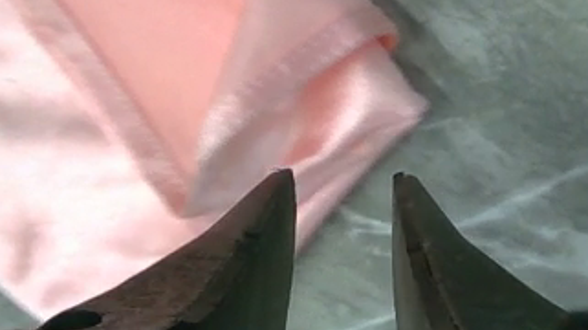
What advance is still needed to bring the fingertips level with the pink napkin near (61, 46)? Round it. 8 centimetres
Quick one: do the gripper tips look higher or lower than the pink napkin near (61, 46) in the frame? lower
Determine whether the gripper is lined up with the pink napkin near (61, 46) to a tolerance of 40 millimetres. nope
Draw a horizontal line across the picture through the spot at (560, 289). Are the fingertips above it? yep
